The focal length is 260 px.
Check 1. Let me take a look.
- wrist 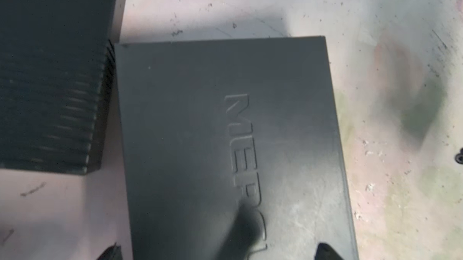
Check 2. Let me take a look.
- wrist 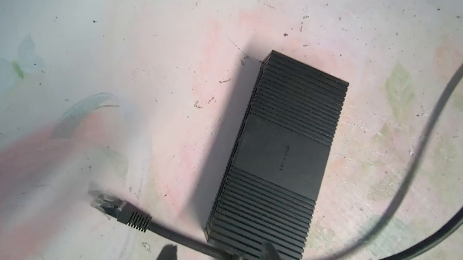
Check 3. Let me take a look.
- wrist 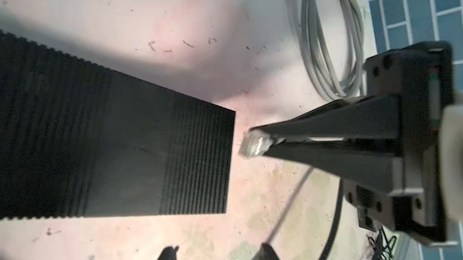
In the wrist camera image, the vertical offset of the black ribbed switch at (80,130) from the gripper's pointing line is 2.7cm up.
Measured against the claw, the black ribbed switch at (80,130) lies left.
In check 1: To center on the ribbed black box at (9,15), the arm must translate left.
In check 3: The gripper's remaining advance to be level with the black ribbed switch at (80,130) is 3.9cm.
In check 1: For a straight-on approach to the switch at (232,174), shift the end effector 0.8cm to the right and 1.5cm up.
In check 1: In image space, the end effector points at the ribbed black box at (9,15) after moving up.
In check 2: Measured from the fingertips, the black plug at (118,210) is 12.4cm away.
